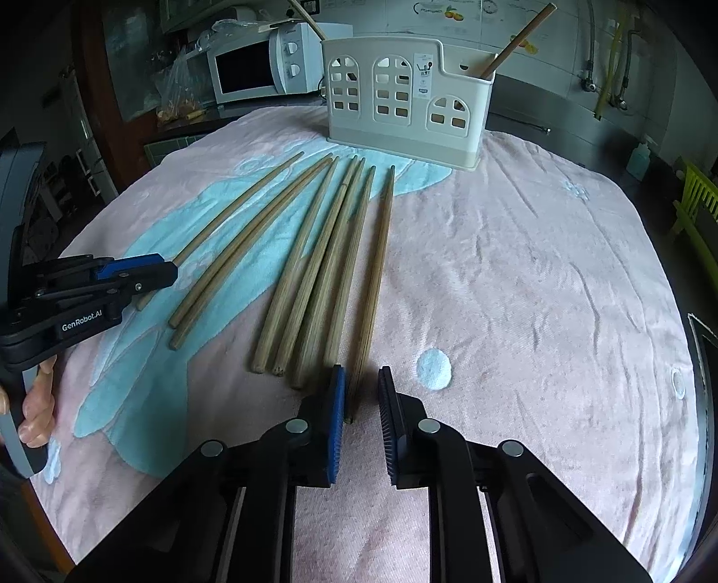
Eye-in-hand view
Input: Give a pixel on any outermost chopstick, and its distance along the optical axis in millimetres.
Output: (379, 251), 175 mm
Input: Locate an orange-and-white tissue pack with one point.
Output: There isn't an orange-and-white tissue pack in this view.
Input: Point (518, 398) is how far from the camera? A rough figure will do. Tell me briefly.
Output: Approximately 117 mm.
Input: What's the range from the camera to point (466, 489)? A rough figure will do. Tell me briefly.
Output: Around 51 mm.
